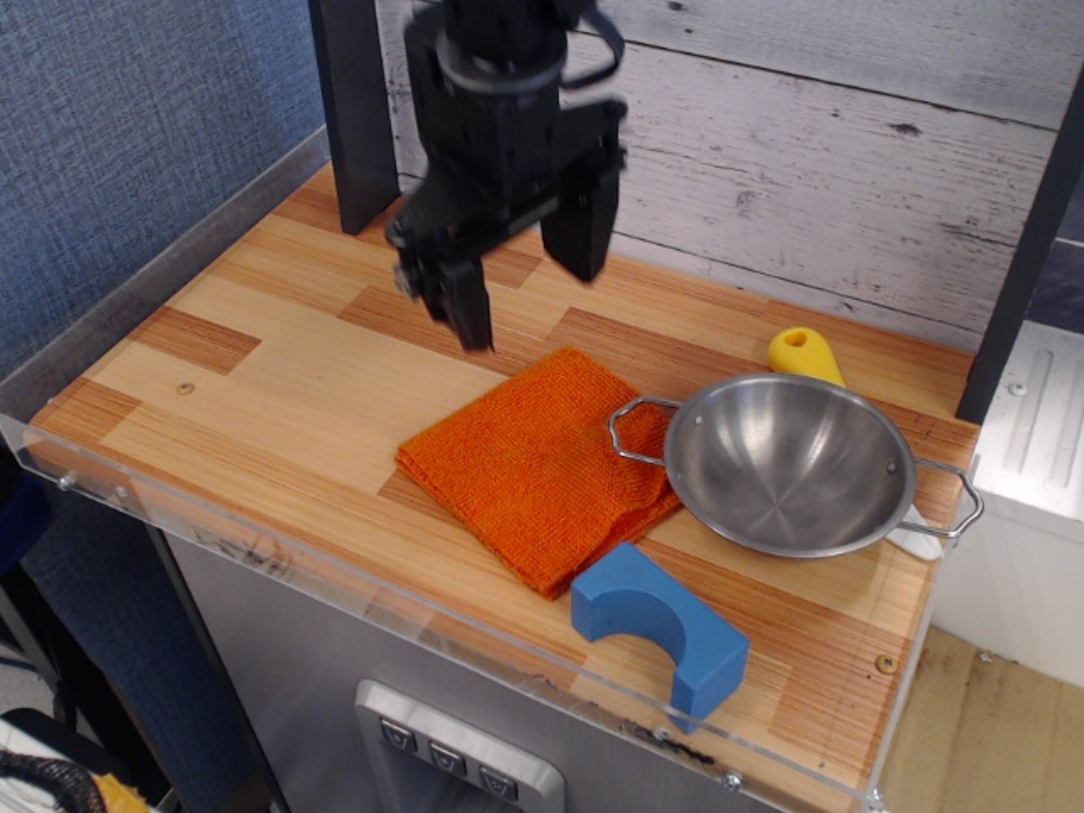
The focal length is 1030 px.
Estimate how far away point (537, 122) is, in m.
0.329
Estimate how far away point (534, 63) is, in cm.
30.7
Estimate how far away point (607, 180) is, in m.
0.369
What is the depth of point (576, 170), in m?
0.375
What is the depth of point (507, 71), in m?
0.305
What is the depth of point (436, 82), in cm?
32.9
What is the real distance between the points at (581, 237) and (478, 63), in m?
0.098
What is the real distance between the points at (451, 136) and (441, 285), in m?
0.049
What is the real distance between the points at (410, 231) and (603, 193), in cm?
7.9
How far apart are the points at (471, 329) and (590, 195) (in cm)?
6.5
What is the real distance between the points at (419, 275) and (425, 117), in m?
0.054
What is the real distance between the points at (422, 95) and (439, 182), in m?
0.029
